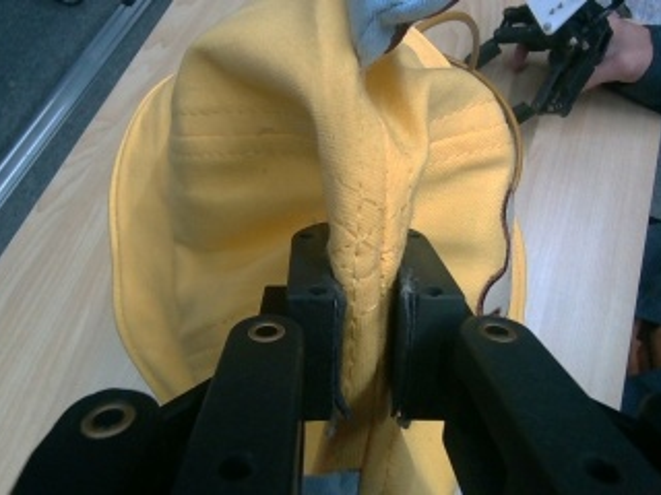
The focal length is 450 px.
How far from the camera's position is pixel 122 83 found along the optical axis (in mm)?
523

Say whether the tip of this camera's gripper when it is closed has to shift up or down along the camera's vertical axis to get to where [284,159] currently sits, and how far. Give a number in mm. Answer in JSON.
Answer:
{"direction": "up", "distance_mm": 29}

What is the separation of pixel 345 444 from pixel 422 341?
0.096 feet

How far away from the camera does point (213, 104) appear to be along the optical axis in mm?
130

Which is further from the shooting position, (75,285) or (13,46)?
(13,46)

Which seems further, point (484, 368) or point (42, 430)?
point (42, 430)

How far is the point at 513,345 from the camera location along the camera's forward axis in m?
0.07

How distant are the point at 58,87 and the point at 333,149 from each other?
153.4 cm

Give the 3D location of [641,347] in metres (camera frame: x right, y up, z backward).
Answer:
(0.308, -0.099, -0.452)

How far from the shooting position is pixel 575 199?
0.47 metres

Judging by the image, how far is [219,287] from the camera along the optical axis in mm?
160

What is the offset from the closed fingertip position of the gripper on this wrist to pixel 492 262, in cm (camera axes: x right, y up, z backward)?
(4.5, -0.3, -2.9)

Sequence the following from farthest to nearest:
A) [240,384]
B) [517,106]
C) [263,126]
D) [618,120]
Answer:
[618,120]
[517,106]
[263,126]
[240,384]

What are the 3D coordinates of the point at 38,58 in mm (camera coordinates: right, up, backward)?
(-902, 583, -1340)

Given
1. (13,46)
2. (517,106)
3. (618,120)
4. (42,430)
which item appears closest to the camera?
(42,430)

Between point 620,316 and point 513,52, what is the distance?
0.32 m

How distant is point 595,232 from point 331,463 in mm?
456

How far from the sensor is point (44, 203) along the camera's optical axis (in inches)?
18.36

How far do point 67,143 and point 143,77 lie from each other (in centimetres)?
88.4

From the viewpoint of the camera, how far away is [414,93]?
0.11m

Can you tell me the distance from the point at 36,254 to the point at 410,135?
47.1 centimetres

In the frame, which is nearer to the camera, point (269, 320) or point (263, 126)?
point (269, 320)

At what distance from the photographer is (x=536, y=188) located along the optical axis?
47.4cm

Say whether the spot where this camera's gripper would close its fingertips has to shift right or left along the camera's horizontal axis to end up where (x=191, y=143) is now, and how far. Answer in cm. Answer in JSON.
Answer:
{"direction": "left", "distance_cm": 4.9}

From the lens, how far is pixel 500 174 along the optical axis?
0.14m

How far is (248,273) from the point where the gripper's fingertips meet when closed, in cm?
5.4

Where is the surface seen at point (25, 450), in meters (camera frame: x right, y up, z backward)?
(-0.268, -0.179, -0.381)
